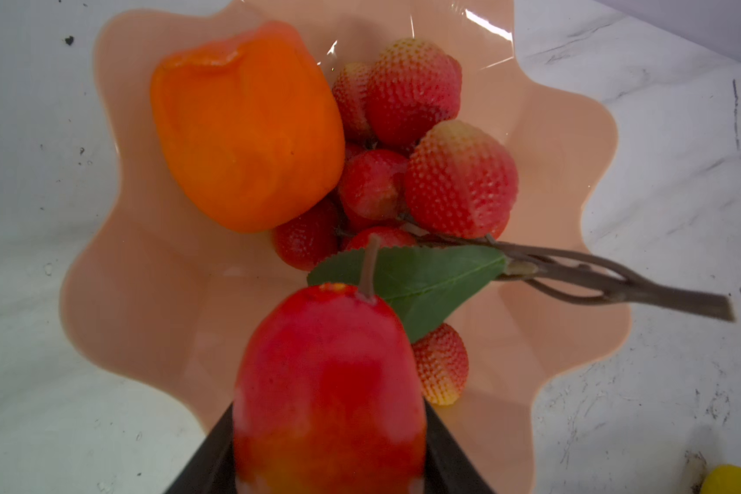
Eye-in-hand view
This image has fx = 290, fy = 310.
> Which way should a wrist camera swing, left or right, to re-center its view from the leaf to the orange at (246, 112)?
left
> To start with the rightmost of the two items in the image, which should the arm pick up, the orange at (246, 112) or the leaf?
the leaf
